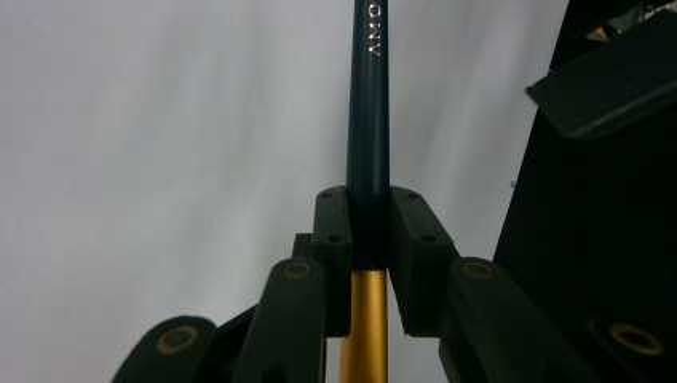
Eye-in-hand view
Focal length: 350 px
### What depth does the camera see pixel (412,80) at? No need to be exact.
Estimated at 0.17 m.

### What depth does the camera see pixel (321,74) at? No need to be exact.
Estimated at 0.16 m.

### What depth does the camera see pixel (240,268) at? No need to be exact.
Estimated at 0.14 m.

